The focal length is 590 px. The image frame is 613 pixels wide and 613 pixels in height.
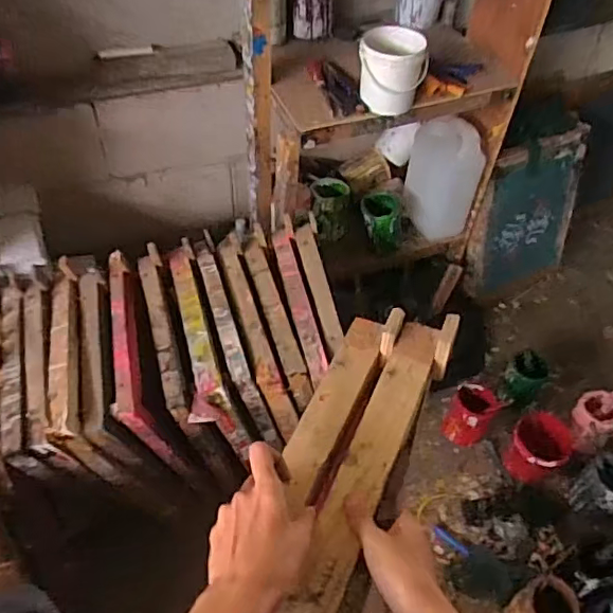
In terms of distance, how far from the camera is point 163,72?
4.400 feet

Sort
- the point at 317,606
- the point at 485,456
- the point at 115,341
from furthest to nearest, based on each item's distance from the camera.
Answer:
the point at 485,456 > the point at 115,341 > the point at 317,606

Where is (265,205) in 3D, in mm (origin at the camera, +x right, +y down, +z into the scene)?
(-97, -236, 1388)

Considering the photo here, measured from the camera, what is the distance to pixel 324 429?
1.800 feet

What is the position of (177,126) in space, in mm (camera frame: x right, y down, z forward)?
(-311, -433, 1417)

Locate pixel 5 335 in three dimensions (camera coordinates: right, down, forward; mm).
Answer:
(-541, 51, 1058)

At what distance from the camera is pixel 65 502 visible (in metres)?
1.17

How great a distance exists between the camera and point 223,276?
1187mm

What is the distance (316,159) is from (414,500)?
2.900 ft

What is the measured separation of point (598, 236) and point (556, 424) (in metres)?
0.94

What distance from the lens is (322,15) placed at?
1.30m

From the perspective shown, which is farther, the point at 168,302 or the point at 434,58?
the point at 434,58

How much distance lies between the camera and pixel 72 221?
4.796 ft

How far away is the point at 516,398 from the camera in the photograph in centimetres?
139.5

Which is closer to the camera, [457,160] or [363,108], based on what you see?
[363,108]

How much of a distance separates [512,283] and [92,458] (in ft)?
4.13

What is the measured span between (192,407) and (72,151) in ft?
2.45

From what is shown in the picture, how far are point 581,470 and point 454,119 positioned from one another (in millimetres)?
837

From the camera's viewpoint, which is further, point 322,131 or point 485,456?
point 485,456

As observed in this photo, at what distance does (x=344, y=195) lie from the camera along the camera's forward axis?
4.734 ft

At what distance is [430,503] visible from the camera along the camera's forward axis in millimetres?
1337

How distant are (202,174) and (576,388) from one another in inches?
46.64

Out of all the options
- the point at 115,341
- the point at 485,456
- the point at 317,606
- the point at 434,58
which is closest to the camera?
the point at 317,606
